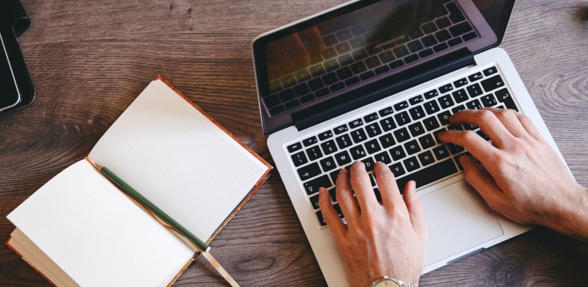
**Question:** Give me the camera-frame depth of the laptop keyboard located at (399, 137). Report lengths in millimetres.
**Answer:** 589 mm

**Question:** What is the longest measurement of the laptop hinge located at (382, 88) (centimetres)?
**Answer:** 22.7 cm

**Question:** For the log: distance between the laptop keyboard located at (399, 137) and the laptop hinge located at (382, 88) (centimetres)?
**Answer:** 6.2 cm

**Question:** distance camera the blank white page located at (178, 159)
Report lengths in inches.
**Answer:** 22.8 in

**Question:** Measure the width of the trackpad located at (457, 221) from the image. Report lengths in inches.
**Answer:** 3.6 in

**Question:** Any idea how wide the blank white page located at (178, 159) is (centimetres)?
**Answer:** 11.6 cm

